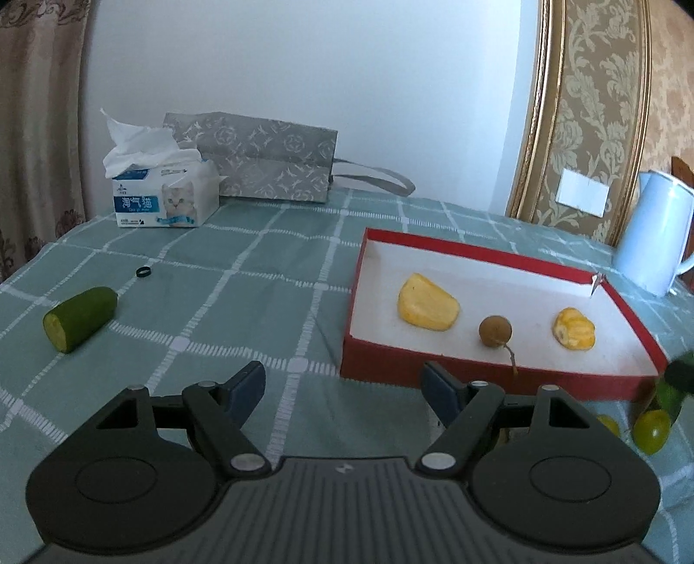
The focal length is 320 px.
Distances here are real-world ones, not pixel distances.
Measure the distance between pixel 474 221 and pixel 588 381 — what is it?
41.7 centimetres

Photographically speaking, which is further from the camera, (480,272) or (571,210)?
(571,210)

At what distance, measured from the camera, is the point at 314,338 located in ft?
0.772

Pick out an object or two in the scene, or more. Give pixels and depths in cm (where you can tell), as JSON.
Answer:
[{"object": "red tray", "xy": [498, 254], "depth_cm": 34.3}, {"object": "small black ring", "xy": [144, 272]}, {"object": "grey patterned bag", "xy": [269, 161], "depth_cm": 46.7}, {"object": "tissue box", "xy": [167, 195], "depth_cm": 34.7}]

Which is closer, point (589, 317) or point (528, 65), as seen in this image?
point (589, 317)

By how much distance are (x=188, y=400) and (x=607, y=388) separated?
0.899ft

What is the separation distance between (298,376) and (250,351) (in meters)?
0.040

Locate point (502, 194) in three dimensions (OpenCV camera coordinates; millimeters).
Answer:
(388, -233, 709)

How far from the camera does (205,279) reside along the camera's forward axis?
283mm

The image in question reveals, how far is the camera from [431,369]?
12.8cm

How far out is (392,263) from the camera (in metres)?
0.347

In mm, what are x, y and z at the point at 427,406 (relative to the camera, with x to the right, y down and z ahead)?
(53, 74, 192)

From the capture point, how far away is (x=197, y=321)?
0.233 metres

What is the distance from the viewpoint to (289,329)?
24.0 centimetres

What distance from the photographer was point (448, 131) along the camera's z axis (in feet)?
2.277

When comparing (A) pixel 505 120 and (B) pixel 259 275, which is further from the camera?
(A) pixel 505 120

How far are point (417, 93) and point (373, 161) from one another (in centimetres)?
20.4

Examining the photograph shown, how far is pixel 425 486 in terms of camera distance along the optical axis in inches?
2.10
